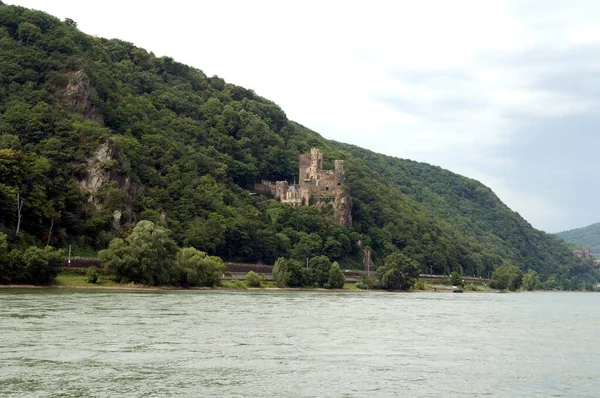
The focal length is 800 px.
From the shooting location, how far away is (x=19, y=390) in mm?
33719

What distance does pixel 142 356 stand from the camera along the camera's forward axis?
44031 mm

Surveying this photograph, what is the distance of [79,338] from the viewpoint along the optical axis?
49656 mm

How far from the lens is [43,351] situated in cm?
4359

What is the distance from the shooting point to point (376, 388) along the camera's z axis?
37094 mm

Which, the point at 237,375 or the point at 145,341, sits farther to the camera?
the point at 145,341

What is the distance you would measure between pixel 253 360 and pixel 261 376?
5115 millimetres

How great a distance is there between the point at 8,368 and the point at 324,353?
18716 millimetres

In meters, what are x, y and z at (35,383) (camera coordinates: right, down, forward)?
(-11.67, 8.14, 35.16)

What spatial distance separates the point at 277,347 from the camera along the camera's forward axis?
50.8 metres

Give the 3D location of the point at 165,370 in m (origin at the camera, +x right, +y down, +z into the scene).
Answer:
(-6.77, 8.64, 40.12)

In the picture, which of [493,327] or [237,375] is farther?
[493,327]

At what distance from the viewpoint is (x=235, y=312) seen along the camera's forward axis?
75875 millimetres

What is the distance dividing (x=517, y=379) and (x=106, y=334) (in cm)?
2645

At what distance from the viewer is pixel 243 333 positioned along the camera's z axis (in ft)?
189

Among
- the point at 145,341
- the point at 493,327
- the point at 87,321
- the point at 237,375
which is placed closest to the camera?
the point at 237,375

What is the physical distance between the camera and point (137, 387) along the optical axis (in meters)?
35.3

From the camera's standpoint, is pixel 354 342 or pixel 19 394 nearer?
pixel 19 394

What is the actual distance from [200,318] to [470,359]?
86.9 ft

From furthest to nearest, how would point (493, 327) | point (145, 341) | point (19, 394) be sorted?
point (493, 327)
point (145, 341)
point (19, 394)

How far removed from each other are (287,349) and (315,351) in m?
1.82

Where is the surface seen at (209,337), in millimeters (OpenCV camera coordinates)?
(-6151, 9413, 54156)

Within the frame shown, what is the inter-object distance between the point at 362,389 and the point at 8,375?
16345 mm
